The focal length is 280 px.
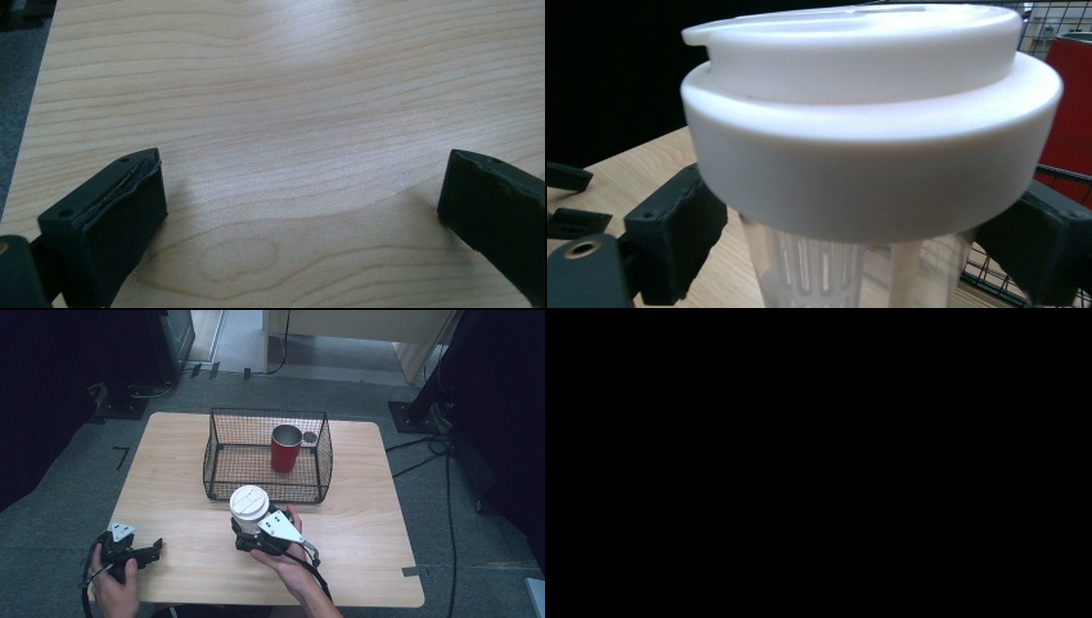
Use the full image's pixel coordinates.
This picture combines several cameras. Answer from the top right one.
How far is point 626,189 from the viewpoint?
11.91 inches

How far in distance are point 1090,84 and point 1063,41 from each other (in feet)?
0.12

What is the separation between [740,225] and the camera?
0.25 meters

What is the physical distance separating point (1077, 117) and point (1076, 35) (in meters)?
0.08

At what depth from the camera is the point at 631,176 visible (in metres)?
0.32

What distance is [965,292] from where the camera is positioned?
0.619 feet

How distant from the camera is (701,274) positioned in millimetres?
208

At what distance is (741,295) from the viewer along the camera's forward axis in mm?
192

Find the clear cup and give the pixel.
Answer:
[836, 269]

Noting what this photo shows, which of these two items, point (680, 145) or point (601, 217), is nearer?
point (601, 217)

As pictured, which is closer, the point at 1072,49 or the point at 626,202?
the point at 1072,49

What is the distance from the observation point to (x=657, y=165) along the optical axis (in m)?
0.34

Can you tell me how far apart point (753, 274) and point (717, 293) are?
0.03 meters

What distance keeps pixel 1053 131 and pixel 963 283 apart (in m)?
0.13

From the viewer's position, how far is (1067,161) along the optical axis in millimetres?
205

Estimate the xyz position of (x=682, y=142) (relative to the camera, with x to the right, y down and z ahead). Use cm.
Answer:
(-18.8, -1.5, 38.4)

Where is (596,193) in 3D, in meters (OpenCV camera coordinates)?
(-0.240, 0.043, 0.299)
